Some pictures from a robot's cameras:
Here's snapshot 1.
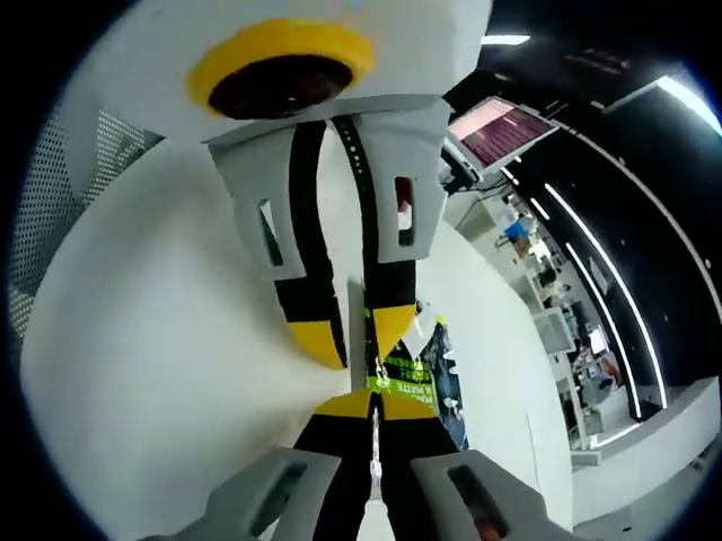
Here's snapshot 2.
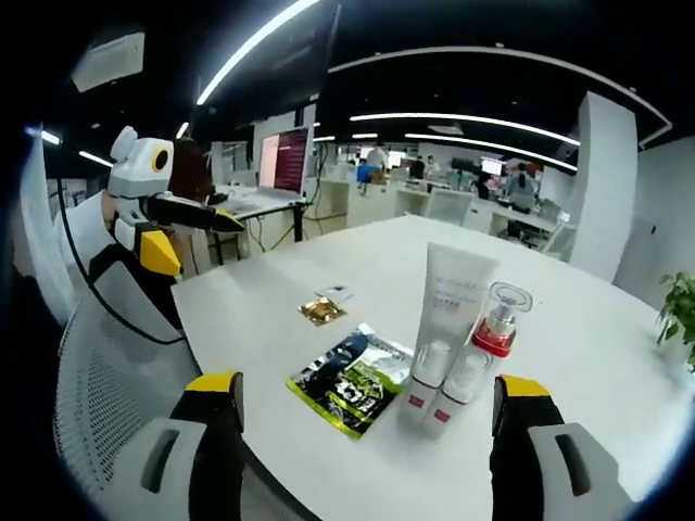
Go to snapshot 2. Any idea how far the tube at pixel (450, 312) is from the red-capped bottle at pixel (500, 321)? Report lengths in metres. 0.044 m
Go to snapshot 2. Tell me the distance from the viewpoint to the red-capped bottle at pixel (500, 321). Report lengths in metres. 0.156 m
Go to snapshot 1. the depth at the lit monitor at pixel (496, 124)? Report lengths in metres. 0.477 m
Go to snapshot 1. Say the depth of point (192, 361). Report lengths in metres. 0.081 m
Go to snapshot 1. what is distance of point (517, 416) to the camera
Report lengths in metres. 0.281 m
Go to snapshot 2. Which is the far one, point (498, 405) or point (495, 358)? point (495, 358)
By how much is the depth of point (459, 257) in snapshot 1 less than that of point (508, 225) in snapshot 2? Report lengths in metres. 2.396 m
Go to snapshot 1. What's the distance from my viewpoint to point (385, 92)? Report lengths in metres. 0.046 m
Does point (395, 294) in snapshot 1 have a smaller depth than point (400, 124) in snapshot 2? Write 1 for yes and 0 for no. 1
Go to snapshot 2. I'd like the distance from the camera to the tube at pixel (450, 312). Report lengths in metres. 0.181 m
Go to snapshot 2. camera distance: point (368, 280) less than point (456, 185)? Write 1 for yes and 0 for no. 1
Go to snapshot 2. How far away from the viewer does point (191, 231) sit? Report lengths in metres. 0.219 m
